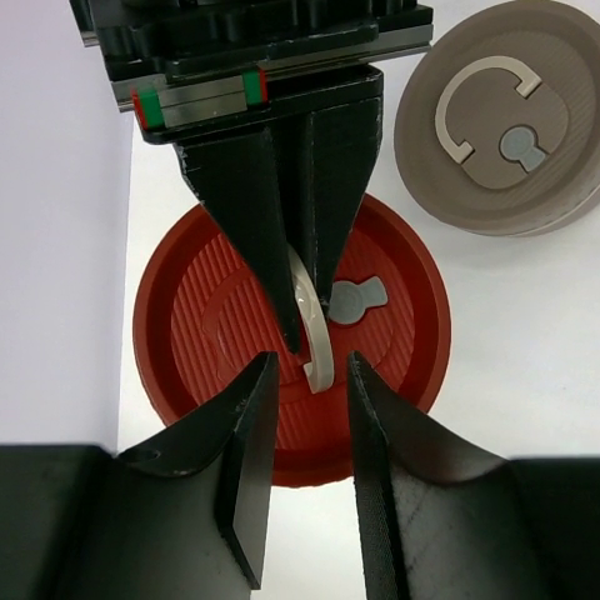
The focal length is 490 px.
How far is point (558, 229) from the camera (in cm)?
28.1
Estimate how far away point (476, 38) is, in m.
0.252
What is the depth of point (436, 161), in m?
0.271
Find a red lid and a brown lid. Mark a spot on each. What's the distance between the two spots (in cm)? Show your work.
Red lid: at (204, 319), depth ≈ 18.1 cm
Brown lid: at (515, 125), depth ≈ 24.1 cm
Offset across the image ≈ 17.0 cm
Depth offset = 24.1 - 18.1 = 6.0 cm
Distance = sqrt(offset across the image^2 + depth offset^2) = sqrt(17.0^2 + 6.0^2) = 18.0 cm
